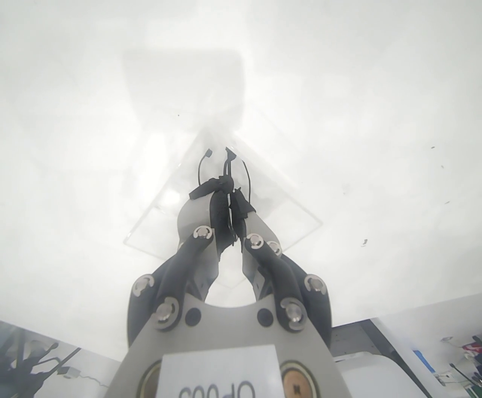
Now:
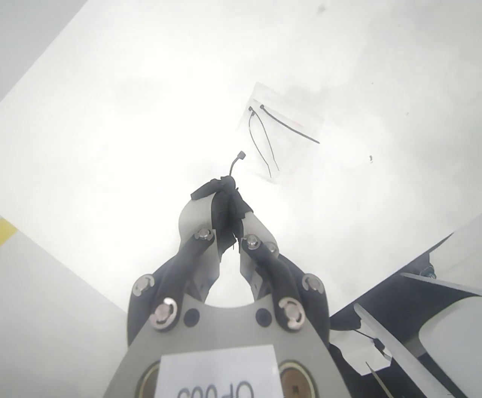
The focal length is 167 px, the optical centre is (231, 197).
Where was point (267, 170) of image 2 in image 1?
hidden
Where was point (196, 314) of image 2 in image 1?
on the gripper
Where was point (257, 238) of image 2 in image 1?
moved
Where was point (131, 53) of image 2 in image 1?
out of view
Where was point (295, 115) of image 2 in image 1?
[285, 164]
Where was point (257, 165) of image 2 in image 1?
hidden
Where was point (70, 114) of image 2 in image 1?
out of view
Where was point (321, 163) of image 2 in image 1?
[298, 235]
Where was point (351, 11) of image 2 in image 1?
out of view
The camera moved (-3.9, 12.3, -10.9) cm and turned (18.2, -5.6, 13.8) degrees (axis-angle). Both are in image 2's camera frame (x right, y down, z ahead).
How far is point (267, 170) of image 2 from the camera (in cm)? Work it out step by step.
Match in image 1: hidden, so can't triangulate
Depth by eye ≈ 25.6 cm
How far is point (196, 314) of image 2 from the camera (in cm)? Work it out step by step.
Match in image 1: it moves with the camera, so can't triangulate
Depth by eye ≈ 6.1 cm
